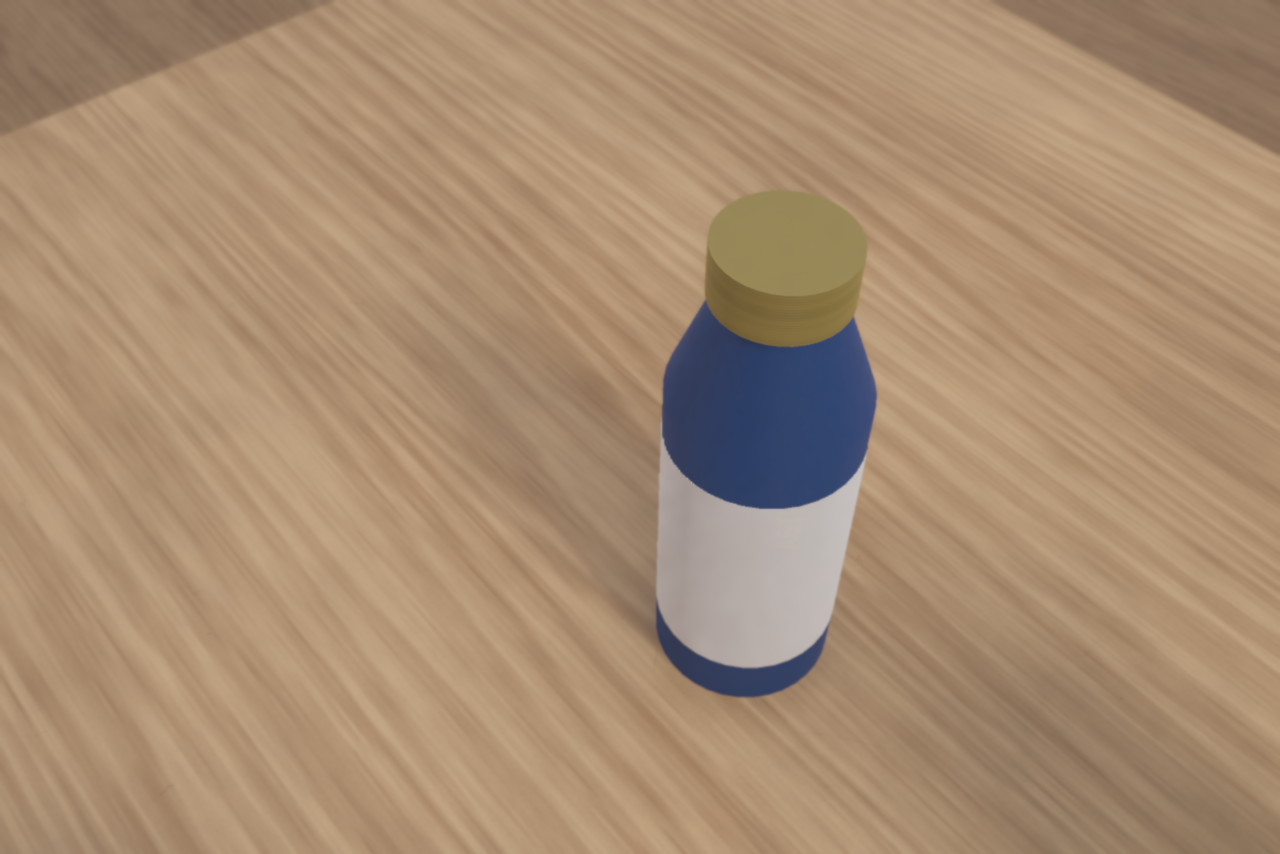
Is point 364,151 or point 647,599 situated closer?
point 647,599

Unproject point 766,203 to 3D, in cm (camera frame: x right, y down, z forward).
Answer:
(2.4, -4.3, 25.1)

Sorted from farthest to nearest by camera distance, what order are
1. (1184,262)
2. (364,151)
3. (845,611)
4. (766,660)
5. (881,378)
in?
1. (364,151)
2. (1184,262)
3. (881,378)
4. (845,611)
5. (766,660)

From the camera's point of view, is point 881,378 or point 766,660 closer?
point 766,660

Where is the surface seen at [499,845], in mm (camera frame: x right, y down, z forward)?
(-33, 98, 303)

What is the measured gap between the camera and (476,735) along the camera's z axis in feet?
1.054

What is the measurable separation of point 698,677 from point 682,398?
0.094 metres

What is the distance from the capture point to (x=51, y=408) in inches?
15.38

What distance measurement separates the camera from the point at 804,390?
251mm

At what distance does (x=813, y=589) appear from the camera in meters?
0.299

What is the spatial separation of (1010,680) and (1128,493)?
0.249ft

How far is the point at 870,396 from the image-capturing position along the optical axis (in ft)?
0.875

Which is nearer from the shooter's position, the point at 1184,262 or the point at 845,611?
the point at 845,611

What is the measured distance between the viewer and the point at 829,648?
1.109 ft

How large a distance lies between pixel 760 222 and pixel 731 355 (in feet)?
0.085

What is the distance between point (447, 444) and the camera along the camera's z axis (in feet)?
1.255

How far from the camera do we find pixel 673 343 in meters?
0.410

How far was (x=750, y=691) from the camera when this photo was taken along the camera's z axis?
32.6 cm

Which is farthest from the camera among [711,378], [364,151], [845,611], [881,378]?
[364,151]

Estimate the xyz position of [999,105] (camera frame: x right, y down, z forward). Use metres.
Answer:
(0.137, -0.122, 0.495)

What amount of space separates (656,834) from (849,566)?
0.306 ft

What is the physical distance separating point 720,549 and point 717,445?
3.3cm

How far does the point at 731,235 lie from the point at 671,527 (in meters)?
0.078
